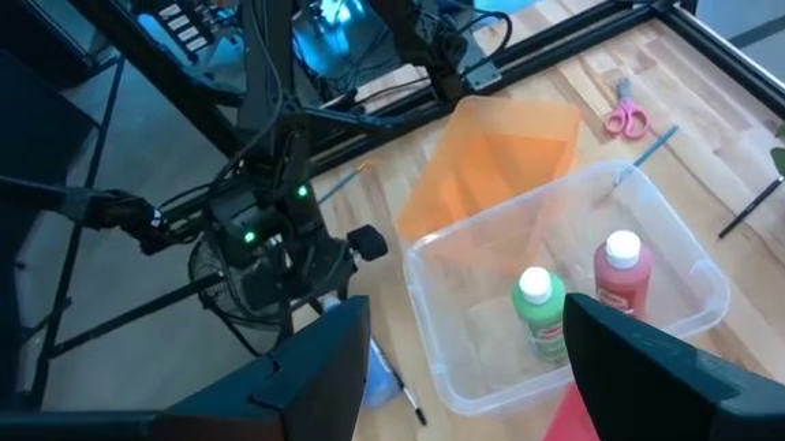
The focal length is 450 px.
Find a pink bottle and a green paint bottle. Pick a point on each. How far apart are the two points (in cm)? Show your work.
Pink bottle: at (623, 257), depth ≈ 37.8 cm
Green paint bottle: at (538, 291), depth ≈ 38.6 cm
Gap across the image ≈ 7.6 cm
Depth gap = 38.6 − 37.8 = 0.8 cm
Straight-line distance = √(gap across the image² + depth gap²) = √(7.6² + 0.8²) = 7.6 cm
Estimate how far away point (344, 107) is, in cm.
86.2
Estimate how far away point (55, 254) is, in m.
2.47
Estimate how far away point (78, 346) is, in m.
2.02
